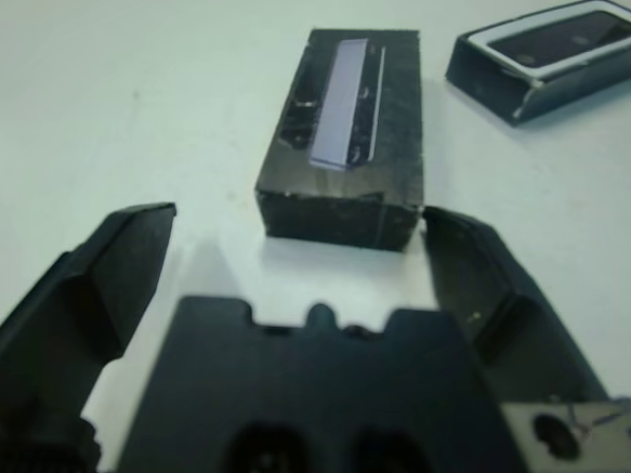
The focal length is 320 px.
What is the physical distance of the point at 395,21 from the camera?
0.756 ft

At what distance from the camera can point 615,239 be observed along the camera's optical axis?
0.128 metres

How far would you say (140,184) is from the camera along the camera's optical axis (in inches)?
6.21

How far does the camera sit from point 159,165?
165 millimetres

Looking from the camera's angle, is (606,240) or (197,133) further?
(197,133)

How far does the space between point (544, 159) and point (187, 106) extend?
189mm

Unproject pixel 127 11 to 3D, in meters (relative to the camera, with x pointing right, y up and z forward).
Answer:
(-0.156, 0.187, 0.257)

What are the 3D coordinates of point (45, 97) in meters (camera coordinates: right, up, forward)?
(-0.176, 0.091, 0.198)

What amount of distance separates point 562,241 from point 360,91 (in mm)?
104

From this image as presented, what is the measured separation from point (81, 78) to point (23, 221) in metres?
0.116

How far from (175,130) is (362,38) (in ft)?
0.374

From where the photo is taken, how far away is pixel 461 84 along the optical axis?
185 millimetres

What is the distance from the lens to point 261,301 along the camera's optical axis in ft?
0.406

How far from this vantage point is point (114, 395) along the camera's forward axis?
107 millimetres

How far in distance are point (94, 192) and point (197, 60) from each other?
11.6cm

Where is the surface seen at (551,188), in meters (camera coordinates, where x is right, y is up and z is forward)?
(0.101, 0.020, 0.143)

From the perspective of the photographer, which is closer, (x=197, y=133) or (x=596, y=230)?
(x=596, y=230)

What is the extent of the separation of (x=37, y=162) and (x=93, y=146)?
1.25 inches

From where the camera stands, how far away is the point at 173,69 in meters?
0.207

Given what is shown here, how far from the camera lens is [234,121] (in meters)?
0.179
